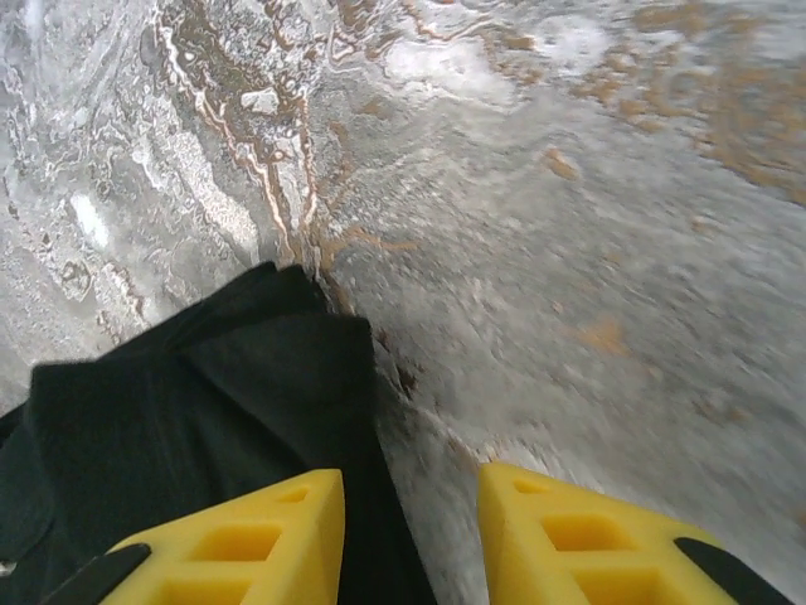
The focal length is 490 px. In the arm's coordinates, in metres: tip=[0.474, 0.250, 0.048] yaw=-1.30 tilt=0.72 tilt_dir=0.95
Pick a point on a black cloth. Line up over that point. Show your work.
Black cloth: pixel (247, 393)
Going straight down, the gripper lands at: (465, 460)
Error right in the image: about -0.044 m
Error up in the image: about 0.016 m
Image right, in the arm's axes = (cos(yaw), sin(yaw)) = (cos(-1.30), sin(-1.30)) = (0.267, -0.964)
Image up, in the arm's axes = (-sin(yaw), cos(yaw)) = (0.964, 0.267)
Move = error right * image right + error up * image up = -0.044 * (0.267, -0.964) + 0.016 * (0.964, 0.267) = (0.004, 0.047) m
Goal = tip + move = (0.474, 0.250) + (0.004, 0.047) = (0.478, 0.297) m
Distance to move = sqrt(0.004^2 + 0.047^2) = 0.047 m
Lined up before the move (within 0.02 m)? 0.047 >= 0.02, so no
